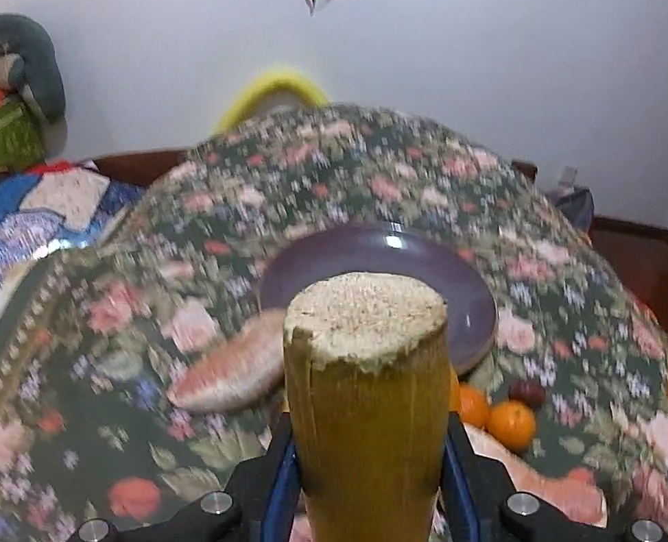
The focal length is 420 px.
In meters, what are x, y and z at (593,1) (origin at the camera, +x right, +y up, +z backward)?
(0.970, 1.113, -1.176)

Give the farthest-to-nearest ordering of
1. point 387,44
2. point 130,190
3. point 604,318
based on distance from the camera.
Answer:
point 387,44
point 130,190
point 604,318

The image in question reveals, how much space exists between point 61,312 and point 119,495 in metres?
0.21

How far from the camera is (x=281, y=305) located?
32.9cm

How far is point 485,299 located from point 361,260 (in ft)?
0.39

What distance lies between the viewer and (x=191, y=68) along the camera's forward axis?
4.393 feet

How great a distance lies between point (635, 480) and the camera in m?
0.21

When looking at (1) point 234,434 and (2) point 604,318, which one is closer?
(1) point 234,434

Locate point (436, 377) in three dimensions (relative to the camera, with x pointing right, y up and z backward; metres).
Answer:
(0.022, -0.023, -0.087)

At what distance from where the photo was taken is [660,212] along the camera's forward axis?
179.5 centimetres

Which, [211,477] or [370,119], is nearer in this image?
[211,477]

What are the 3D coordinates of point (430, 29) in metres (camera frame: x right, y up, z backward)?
(0.319, 0.873, -1.306)

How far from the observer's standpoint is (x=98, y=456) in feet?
0.64

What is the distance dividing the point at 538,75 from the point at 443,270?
1463mm

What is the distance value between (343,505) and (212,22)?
5.067ft

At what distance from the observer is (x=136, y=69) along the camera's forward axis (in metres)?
1.31

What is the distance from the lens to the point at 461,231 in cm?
49.4

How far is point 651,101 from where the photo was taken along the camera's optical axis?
141.9 cm

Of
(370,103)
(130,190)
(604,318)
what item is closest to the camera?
(604,318)

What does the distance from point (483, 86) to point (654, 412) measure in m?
1.46

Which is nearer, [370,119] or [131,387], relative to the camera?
[131,387]

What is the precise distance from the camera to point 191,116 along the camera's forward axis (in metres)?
1.45

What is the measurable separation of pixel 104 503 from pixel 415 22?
1552 mm
